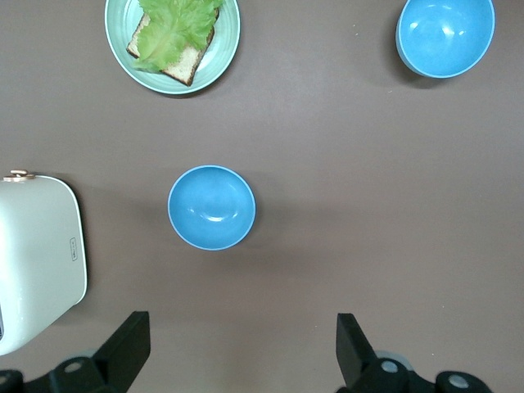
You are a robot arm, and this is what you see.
Can the hand, opened 2.9 inches, get around the blue bowl at (210,201)? Answer: No.
How far is the green plate from where the picture was taken (inches)? Answer: 18.7
